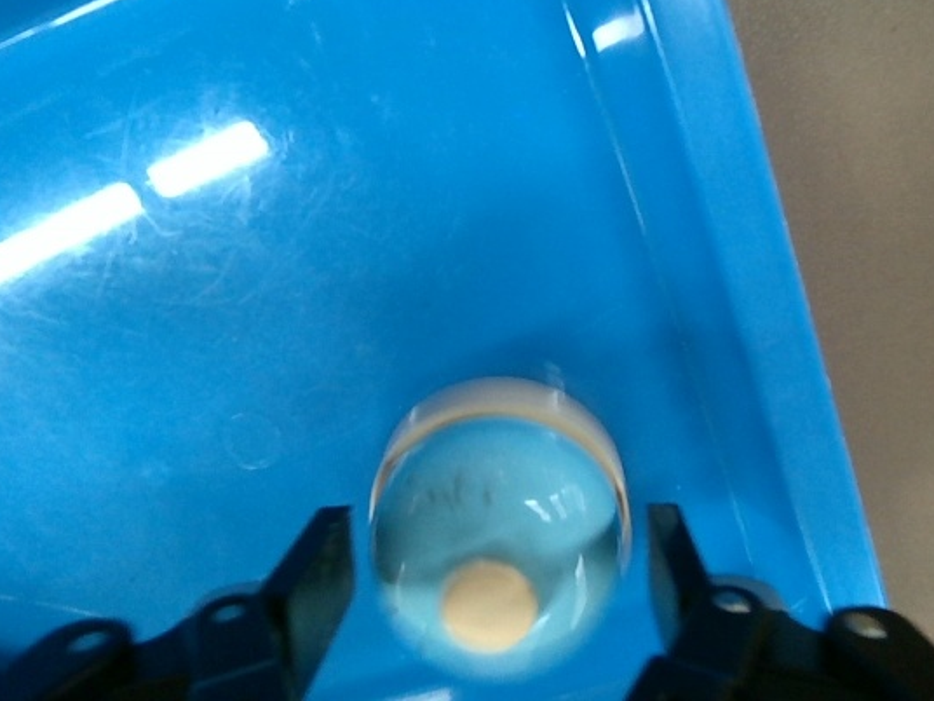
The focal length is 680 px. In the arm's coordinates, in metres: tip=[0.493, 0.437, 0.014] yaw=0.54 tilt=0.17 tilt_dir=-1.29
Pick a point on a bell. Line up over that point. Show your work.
Bell: at (499, 517)
Spot straight below the gripper: (497, 530)
Error right in the picture: about 0.003 m
Error up in the picture: about 0.018 m
Picture right, in the arm's axes = (cos(yaw), sin(yaw)) = (cos(0.54), sin(0.54)) = (0.858, 0.514)
Picture up, in the arm's axes = (-sin(yaw), cos(yaw)) = (-0.514, 0.858)
Move = error right * picture right + error up * picture up = 0.003 * (0.858, 0.514) + 0.018 * (-0.514, 0.858) = (-0.007, 0.017) m
New position = tip + move = (0.493, 0.437) + (-0.007, 0.017) = (0.486, 0.454) m
Distance to move = sqrt((-0.007)^2 + 0.017^2) = 0.018 m
Lined up already (within 0.02 m)? 0.018 < 0.02, so yes
